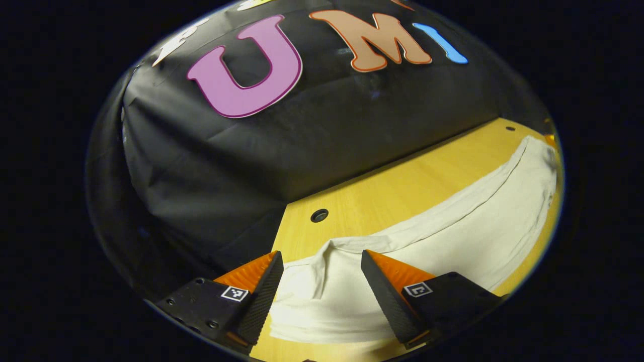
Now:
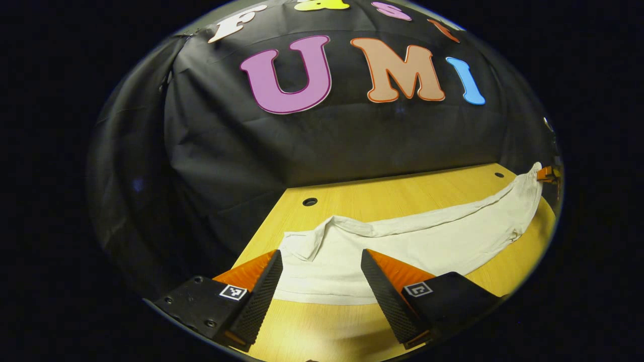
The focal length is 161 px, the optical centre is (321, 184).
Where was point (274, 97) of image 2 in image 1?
[234, 97]
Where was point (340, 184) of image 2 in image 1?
[350, 182]
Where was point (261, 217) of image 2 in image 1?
[270, 244]
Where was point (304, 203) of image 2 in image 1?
[312, 218]
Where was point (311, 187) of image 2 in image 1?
[315, 195]
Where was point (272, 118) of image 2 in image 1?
[240, 125]
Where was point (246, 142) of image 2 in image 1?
[220, 162]
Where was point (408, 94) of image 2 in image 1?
[396, 59]
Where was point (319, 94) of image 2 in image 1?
[289, 77]
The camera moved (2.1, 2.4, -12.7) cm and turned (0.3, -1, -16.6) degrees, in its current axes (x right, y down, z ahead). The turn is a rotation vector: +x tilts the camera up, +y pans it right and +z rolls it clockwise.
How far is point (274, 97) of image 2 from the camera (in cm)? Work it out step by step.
In image 1: (234, 97)
Lens distortion: too large to triangulate
Depth by eye ≈ 43.4 cm
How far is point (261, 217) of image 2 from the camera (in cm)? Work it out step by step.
In image 1: (270, 244)
Lens distortion: too large to triangulate
Depth by eye ≈ 68.0 cm
